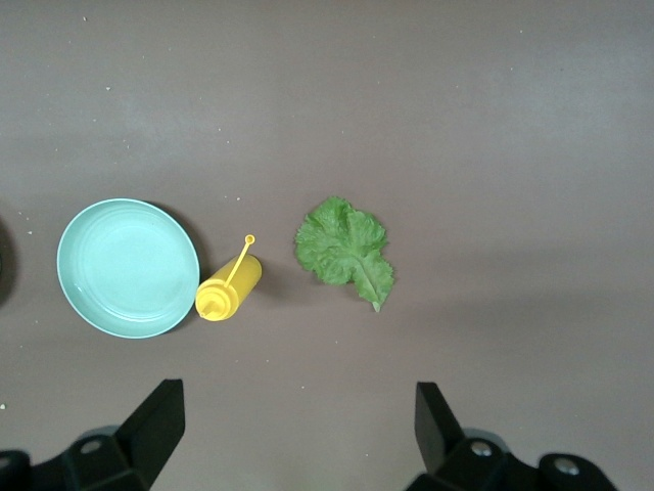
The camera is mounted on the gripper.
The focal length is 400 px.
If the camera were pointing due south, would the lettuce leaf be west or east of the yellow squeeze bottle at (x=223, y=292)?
west
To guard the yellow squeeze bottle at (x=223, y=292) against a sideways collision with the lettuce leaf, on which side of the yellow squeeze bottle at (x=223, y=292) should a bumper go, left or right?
right
